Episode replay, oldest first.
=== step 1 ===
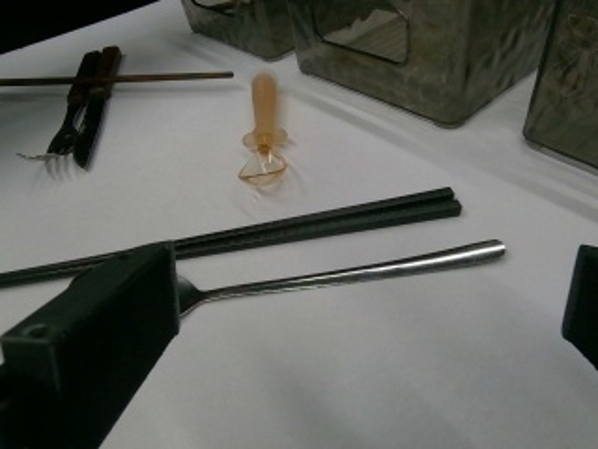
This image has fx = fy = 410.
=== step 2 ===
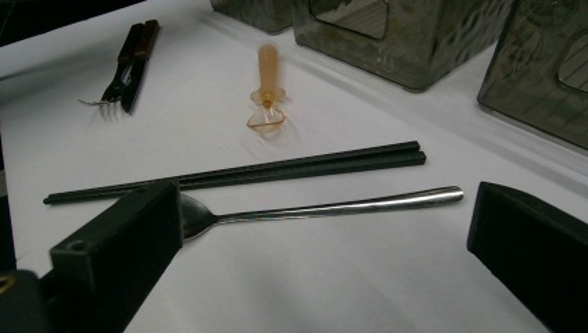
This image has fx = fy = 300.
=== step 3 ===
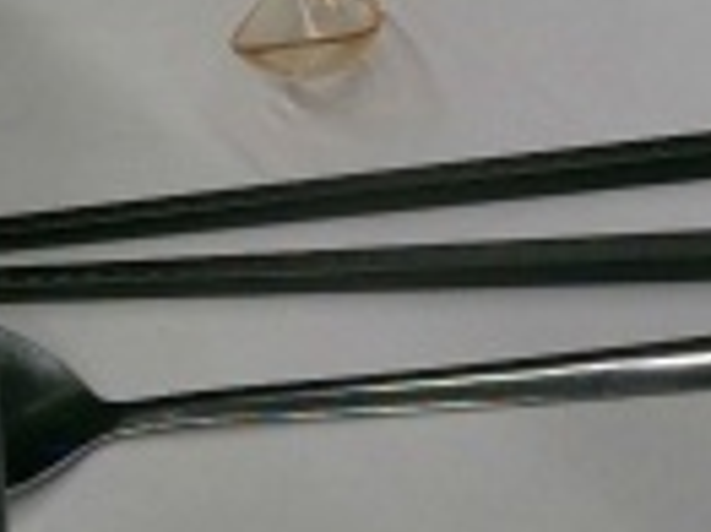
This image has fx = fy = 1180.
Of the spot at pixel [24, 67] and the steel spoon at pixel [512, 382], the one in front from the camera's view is the steel spoon at pixel [512, 382].
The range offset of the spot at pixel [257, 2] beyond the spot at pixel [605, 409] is 0.075m.
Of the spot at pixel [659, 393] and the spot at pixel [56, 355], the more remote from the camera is the spot at pixel [56, 355].
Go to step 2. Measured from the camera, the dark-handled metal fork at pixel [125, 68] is 0.313m away.
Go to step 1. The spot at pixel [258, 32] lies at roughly 0.336m from the camera.
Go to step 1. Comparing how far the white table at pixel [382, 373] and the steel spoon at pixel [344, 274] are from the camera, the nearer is the white table.
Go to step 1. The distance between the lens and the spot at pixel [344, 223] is 0.195m.
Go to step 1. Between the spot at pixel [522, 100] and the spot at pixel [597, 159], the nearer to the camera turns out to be the spot at pixel [597, 159].
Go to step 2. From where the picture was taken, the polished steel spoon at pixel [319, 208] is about 0.166m away.
